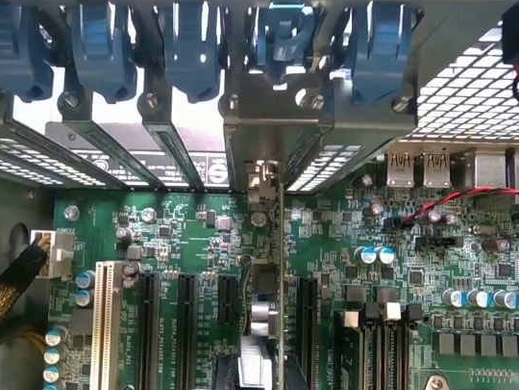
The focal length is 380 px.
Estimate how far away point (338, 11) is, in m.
0.08
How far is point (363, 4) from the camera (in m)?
0.08
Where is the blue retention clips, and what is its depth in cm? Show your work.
Location: (199, 46)
Edge pixels: (165, 53), (216, 51)
Size in the image = √((216 - 165)² + (53 - 51)²) = 51 px
Actual size ≈ 1.1 cm
Distance = focal length × actual size / size in the image = 380 × 1.1 / 51 = 8.2 cm
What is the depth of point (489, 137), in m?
0.16
